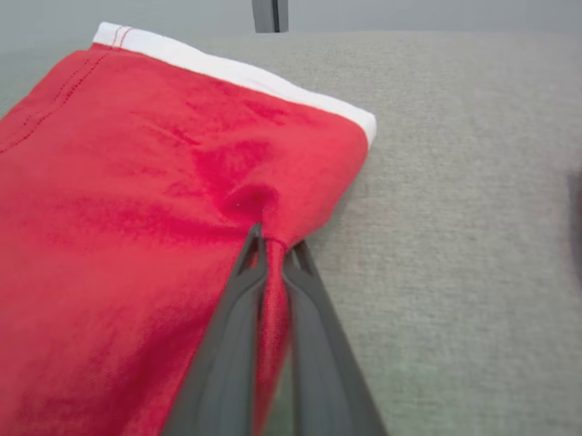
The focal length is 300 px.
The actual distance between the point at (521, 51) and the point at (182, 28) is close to 55.4 centimetres.
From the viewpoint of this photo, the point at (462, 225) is 13.5 centimetres away.
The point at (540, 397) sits 9.8 centimetres from the camera.
